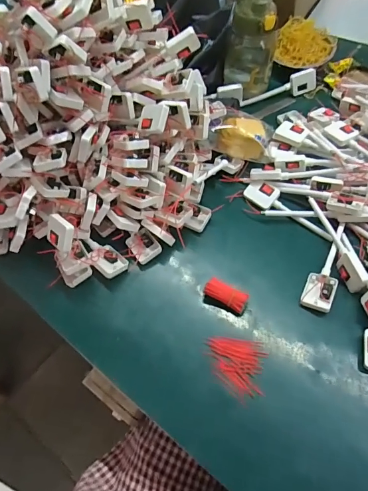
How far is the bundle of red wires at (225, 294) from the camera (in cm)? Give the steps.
Edges: (205, 284), (246, 307)
Real size ≈ 6.2 cm
Size in the image = √((246 − 205)² + (307 − 284)²) = 47 px
Focal length ≈ 380 px
Distance = focal length × real size ÷ size in the image = 380 × 6.2 ÷ 47 = 50.1 cm
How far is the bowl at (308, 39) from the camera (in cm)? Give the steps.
Edges: (276, 42), (336, 42)
Real size ≈ 11.7 cm
Size in the image = 336 − 276 = 60 px
Distance = focal length × real size ÷ size in the image = 380 × 11.7 ÷ 60 = 74.1 cm
